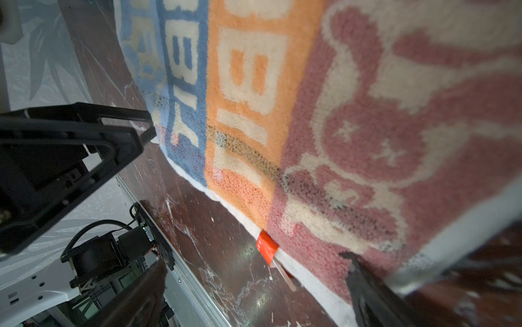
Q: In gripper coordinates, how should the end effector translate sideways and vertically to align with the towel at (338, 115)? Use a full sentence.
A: The in-plane displacement from the gripper axis to the towel at (338, 115) amounts to 0.034 meters to the right and 0.071 meters up.
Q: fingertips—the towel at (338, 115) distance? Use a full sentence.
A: Distance from the claw tips to the towel at (338, 115) is estimated at 0.080 meters.
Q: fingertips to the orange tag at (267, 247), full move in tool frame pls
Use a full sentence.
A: Using the gripper's own axes, the move from the fingertips to the orange tag at (267, 247) is 0.011 meters to the right, 0.021 meters down and 0.031 meters forward.
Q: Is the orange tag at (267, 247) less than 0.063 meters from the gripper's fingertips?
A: Yes
